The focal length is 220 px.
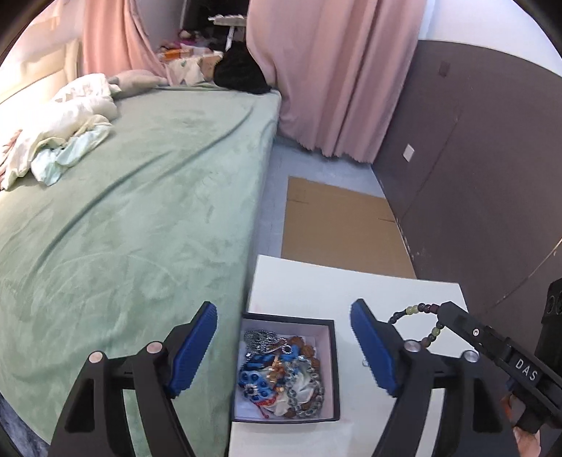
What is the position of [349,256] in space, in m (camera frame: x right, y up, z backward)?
(0.322, -0.130, -1.007)

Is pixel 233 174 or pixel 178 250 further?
pixel 233 174

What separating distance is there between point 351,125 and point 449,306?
157.1cm

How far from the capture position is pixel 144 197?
0.409m

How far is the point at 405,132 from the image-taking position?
1230 millimetres

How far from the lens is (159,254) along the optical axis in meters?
0.321

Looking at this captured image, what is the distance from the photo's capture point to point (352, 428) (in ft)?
0.610

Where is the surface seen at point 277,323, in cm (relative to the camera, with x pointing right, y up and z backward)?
(-0.4, -10.8, -23.8)

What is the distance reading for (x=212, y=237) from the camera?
372 mm

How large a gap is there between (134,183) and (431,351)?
692 mm

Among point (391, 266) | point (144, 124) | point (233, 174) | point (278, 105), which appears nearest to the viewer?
point (233, 174)

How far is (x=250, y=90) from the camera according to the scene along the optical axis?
3.753 ft

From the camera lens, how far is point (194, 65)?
1.233 m

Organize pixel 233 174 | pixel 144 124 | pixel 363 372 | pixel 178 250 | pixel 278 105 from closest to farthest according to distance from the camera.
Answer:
1. pixel 363 372
2. pixel 178 250
3. pixel 233 174
4. pixel 144 124
5. pixel 278 105

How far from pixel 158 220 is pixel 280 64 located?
1.298m

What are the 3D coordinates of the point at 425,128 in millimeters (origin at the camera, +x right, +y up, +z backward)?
(835, 599, -1016)

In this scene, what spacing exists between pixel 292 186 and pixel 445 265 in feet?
3.094

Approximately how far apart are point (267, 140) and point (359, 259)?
0.670 metres

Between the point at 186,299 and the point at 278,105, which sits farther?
the point at 278,105

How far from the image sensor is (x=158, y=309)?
0.850 feet

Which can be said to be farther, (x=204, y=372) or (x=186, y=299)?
(x=186, y=299)

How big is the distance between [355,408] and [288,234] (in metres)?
0.862

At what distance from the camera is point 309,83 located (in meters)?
1.293
